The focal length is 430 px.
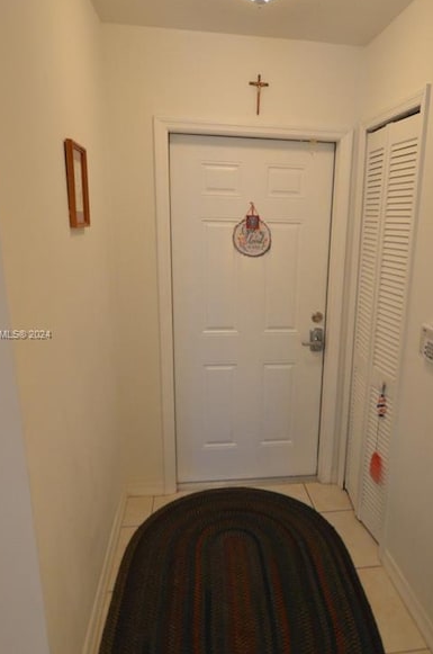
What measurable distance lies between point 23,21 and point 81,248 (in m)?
0.68

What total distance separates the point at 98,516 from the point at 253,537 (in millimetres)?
775

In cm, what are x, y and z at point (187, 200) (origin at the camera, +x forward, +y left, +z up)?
(225, 13, 64)

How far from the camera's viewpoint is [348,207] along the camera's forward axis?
221 cm

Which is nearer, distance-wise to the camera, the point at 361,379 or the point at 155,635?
the point at 155,635

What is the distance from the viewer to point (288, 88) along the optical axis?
2.11 metres

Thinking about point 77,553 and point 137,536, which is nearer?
point 77,553

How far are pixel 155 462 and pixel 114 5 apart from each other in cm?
218

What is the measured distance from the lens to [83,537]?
62.6 inches

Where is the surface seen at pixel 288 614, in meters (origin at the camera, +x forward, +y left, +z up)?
(1.70, -0.30, -1.16)

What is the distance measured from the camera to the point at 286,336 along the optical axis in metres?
2.42

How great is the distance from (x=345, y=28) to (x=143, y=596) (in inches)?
103

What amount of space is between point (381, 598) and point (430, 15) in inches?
90.7

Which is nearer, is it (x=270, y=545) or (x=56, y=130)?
(x=56, y=130)

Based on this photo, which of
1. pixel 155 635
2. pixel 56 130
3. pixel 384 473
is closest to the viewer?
pixel 56 130

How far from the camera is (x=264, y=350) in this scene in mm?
2438

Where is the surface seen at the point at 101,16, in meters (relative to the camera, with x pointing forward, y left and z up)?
(1.97, 0.48, 1.34)

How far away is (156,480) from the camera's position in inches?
98.9

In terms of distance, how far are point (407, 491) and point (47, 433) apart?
141 centimetres

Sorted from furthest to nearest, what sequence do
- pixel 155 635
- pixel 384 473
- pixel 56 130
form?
pixel 384 473 → pixel 155 635 → pixel 56 130

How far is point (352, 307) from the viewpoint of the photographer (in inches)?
89.5

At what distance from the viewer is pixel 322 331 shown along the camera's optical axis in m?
2.40

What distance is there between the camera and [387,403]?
1.92 m
